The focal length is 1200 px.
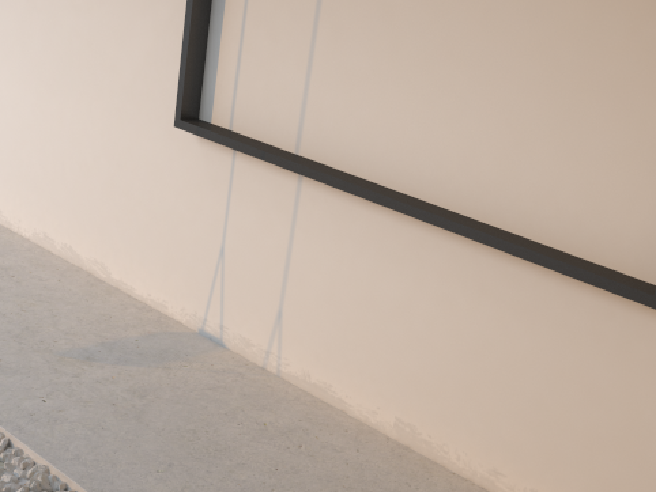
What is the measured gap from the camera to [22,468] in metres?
3.38

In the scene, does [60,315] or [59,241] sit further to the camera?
[59,241]

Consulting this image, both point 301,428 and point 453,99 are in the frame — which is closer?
point 453,99

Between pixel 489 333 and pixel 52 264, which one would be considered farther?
pixel 52 264

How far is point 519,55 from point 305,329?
122cm

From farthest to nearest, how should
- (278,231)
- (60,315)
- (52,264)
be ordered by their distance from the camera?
(52,264), (60,315), (278,231)

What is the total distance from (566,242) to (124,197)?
202cm

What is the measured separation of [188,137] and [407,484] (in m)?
1.59

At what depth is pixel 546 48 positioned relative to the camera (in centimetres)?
337

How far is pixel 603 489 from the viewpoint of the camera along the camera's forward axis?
338cm

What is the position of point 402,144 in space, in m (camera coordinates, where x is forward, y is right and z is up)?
(3.74, 0.22, 0.30)

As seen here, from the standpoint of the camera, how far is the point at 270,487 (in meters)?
3.46

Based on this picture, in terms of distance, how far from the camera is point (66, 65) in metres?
4.94

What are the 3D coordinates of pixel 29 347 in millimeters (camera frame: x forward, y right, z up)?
(4164, -1051, -350)

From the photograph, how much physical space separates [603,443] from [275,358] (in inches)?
51.5

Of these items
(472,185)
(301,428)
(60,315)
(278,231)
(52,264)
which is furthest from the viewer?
(52,264)

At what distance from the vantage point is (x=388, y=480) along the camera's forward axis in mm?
3619

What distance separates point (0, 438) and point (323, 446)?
1.01 metres

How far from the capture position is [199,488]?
3.38 meters

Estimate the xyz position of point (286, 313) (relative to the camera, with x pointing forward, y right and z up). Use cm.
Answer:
(419, -14, -23)

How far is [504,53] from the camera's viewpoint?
3.46 m

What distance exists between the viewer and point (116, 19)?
4.68 meters

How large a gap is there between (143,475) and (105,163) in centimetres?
177
